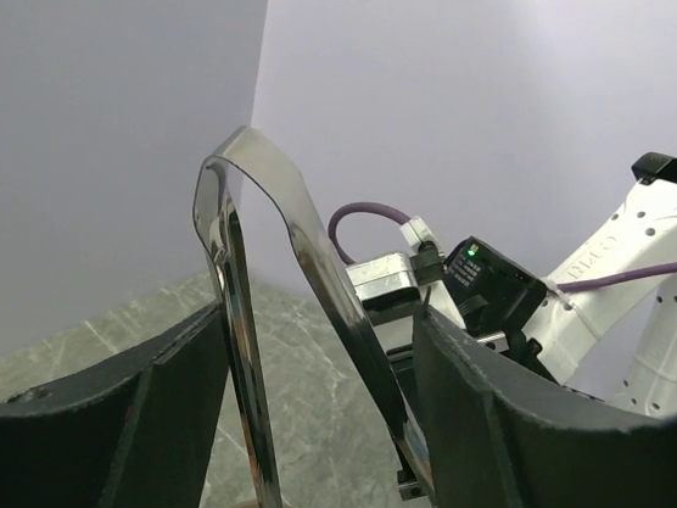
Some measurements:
### From where this photo was taken, how far away is the spot at pixel [195, 362]? (Unit: mm)
Approximately 111 mm.

### What's the distance to the spot at pixel [200, 116] from the camera position? (Unit: mm)
Maybe 826 mm.

### Is the spot at pixel [95, 197] nearer to the camera than the spot at pixel [212, 472], or the other way round?
That would be the spot at pixel [212, 472].

### How far apart, point to point, are the spot at pixel [195, 362] and the spot at pixel [95, 197]? (Unit: mm)
Looks like 665 mm.

### Tell me which of the spot at pixel [501, 331] and the spot at pixel [603, 135] sits nearer to the lens.
The spot at pixel [501, 331] is closer to the camera.

### How far away does the spot at pixel [168, 95] sit from the point where this was shot? (Unit: mm)
745 mm or so.

